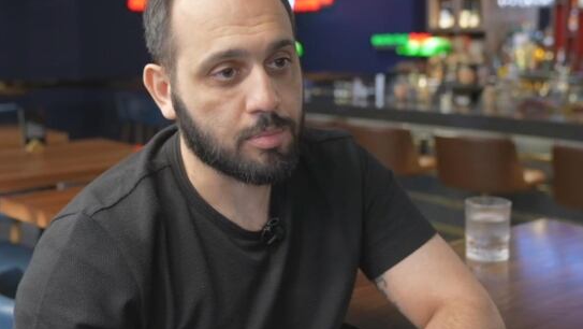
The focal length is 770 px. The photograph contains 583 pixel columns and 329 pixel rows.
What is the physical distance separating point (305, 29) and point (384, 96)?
565cm

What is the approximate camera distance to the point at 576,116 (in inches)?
178

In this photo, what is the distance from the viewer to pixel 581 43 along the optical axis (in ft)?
27.3

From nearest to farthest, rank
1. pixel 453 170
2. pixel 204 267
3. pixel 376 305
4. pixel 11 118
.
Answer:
1. pixel 204 267
2. pixel 376 305
3. pixel 453 170
4. pixel 11 118

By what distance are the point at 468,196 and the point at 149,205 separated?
151 inches

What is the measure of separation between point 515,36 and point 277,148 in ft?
26.4

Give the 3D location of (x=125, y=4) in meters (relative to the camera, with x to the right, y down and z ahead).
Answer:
(-2.26, -2.17, 10.53)

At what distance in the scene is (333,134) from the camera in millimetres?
1692

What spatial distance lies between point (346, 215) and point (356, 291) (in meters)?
0.24

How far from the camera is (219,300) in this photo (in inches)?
53.2

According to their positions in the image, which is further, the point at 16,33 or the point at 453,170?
the point at 16,33

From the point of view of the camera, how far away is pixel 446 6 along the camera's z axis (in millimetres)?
9681

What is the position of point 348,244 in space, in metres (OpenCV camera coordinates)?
(0.11, 0.16, 1.52)

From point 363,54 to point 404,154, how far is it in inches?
253

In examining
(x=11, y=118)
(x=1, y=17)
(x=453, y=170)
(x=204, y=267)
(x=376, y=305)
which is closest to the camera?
(x=204, y=267)

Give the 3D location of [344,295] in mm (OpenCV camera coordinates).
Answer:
(101, 249, 1469)

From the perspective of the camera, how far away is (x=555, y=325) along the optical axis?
4.84 ft

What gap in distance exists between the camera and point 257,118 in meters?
1.37

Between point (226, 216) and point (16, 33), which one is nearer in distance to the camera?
point (226, 216)

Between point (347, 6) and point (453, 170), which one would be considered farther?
point (347, 6)

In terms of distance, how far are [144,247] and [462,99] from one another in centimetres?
436

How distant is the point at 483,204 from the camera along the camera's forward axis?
6.36 ft

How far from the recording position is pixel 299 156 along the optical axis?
1494mm
